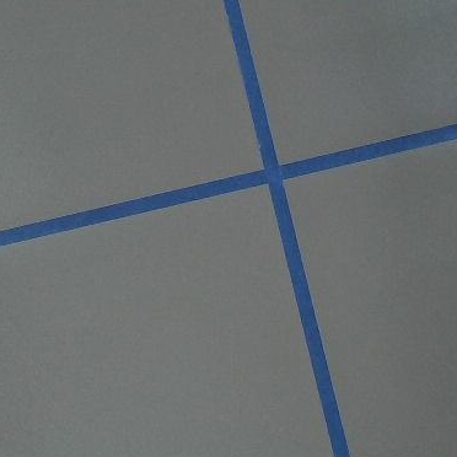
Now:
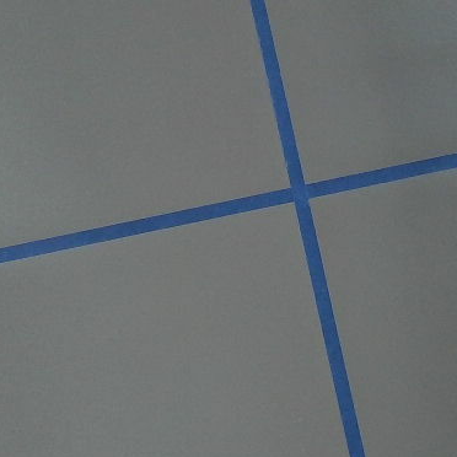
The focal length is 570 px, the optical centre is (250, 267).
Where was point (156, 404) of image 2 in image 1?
[131, 395]
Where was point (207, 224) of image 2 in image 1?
[179, 208]
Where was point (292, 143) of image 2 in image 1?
[265, 123]
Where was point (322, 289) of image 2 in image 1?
[298, 272]
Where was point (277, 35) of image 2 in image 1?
[246, 12]
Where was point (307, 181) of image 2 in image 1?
[281, 161]
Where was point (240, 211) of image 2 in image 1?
[212, 195]
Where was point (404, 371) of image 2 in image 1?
[384, 354]
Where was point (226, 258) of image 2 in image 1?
[200, 243]
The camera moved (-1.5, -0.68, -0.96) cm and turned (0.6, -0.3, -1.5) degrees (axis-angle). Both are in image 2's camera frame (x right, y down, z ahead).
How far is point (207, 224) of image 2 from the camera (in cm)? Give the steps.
Match in image 1: (179, 208)
Lens distortion: small
Corrected for the turn = (179, 208) rotated by (-0.6, 0.3, 1.5) degrees = (184, 212)
Shift in x = 184 - 207 = -23 px
Pixels from centre = 184 - 250 = -66 px
Depth = (focal length × move right - pixels from centre × move ahead) / shift = (570 × (-1.5) - (-66) × (-0.96)) / (-23) = (-855 - 63.36) / (-23) = -918.36 / (-23) = 39.9 cm
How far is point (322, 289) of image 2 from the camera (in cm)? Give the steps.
Match in image 1: (298, 272)
Lens distortion: small
Corrected for the turn = (298, 272) rotated by (-0.6, 0.3, 1.5) degrees = (301, 279)
Shift in x = 301 - 322 = -21 px
Pixels from centre = 301 - 250 = 51 px
Depth = (focal length × move right - pixels from centre × move ahead) / shift = (570 × (-1.5) - 51 × (-0.96)) / (-21) = (-855 - (-48.96)) / (-21) = -806.04 / (-21) = 38.4 cm
